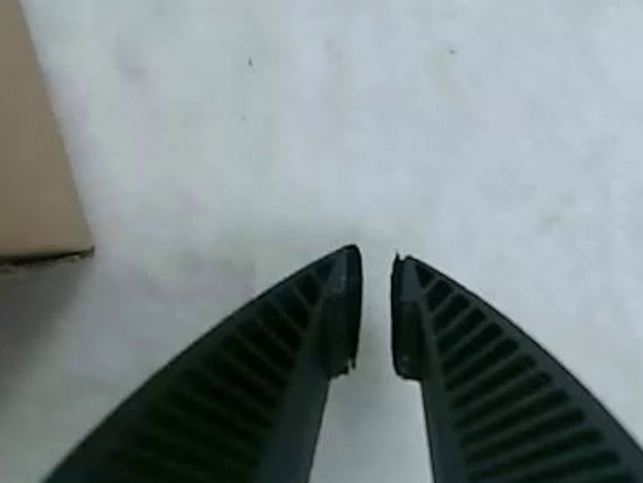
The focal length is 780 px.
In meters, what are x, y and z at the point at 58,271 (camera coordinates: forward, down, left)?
(0.174, 0.006, 0.055)

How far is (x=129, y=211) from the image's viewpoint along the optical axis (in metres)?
0.173

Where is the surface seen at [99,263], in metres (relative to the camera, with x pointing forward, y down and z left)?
(0.173, 0.004, 0.046)

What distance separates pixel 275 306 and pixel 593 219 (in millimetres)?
78

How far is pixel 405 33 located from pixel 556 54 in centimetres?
3.4

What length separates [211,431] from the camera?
0.330 feet

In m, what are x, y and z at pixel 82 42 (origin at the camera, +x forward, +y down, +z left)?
(0.176, -0.043, 0.052)

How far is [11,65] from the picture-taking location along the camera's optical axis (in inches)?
6.29

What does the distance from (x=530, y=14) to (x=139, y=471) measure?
124mm

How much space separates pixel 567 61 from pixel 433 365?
0.088m

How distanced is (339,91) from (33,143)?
6.1 centimetres

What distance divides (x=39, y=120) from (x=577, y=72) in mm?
113

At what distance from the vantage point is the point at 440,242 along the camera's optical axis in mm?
168

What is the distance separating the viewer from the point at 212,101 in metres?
0.172

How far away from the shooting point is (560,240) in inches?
6.52

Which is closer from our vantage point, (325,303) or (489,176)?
(325,303)

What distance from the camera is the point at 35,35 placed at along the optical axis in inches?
6.93

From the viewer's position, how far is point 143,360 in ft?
0.563

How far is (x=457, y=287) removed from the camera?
0.128 m

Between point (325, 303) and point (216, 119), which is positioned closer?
point (325, 303)
